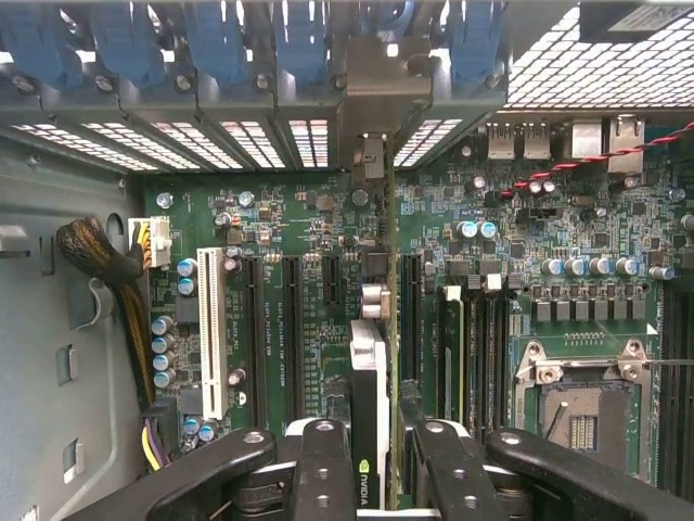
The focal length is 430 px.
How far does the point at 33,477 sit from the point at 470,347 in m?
0.193

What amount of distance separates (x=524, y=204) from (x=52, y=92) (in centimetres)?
20.6

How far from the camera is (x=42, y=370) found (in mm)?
150

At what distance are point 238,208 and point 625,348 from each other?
0.221 meters

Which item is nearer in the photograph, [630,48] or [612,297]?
[630,48]

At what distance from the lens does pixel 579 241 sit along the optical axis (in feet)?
0.745

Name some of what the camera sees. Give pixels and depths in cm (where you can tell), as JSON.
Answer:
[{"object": "blue clips", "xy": [217, 45], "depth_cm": 9.7}, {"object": "motherboard", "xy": [293, 217], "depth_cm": 22.2}, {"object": "gpu", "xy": [367, 365]}]

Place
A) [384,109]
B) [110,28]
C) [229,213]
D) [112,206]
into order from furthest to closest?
[229,213]
[112,206]
[384,109]
[110,28]

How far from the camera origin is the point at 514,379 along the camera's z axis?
229 millimetres

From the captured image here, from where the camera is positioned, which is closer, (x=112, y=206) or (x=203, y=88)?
(x=203, y=88)

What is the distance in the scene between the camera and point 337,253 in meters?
0.223

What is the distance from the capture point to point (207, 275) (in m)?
0.209

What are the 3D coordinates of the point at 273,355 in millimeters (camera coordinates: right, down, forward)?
(-38, 47, 225)

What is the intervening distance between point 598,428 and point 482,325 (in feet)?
0.291

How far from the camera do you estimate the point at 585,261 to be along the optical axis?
0.741 ft

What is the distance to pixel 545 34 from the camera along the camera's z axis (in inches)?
4.57

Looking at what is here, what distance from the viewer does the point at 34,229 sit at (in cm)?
14.7

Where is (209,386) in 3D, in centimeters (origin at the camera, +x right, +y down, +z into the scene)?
(-6.8, 6.1, 21.3)
